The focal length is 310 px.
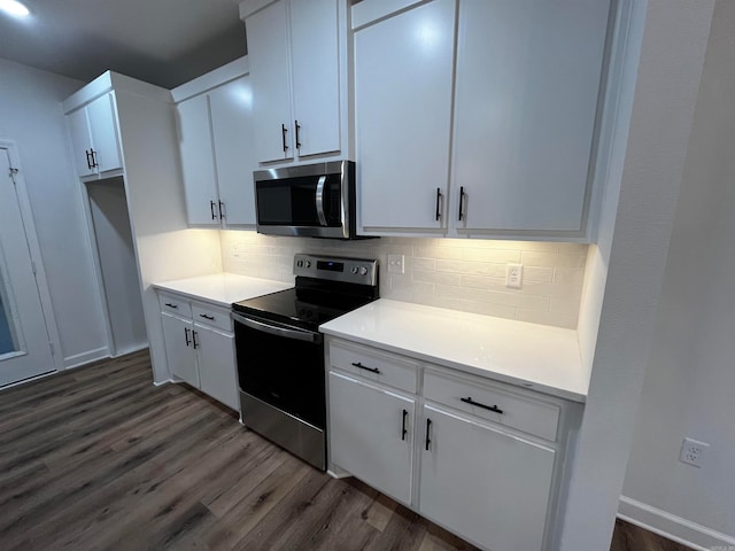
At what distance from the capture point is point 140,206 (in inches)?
95.3

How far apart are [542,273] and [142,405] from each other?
2.98 meters

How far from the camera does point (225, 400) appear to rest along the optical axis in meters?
2.23

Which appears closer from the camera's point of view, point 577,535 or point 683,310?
point 577,535

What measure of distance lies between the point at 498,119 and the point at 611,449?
1.20 m

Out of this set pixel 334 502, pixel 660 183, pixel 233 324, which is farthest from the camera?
pixel 233 324

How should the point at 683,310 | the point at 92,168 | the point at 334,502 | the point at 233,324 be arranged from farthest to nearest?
the point at 92,168
the point at 233,324
the point at 334,502
the point at 683,310

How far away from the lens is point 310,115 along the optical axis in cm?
169

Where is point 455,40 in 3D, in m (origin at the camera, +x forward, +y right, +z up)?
(1.26, 0.36, 0.97)

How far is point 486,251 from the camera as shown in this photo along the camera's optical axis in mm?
1615

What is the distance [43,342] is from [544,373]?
4.05 m

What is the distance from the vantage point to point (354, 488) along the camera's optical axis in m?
1.67

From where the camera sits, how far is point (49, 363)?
2.89 metres

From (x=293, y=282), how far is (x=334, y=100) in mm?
1382

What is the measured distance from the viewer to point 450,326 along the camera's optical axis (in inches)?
59.9

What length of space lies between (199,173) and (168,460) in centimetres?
206

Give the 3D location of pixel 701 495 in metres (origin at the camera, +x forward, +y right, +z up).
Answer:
(1.33, 1.45, -0.96)

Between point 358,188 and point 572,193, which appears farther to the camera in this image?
point 358,188

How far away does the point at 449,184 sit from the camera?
1379 millimetres

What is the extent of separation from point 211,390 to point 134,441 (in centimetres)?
52

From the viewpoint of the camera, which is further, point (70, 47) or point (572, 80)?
point (70, 47)

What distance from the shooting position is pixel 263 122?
1896mm

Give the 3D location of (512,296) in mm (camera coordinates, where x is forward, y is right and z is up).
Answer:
(1578, 749, -110)
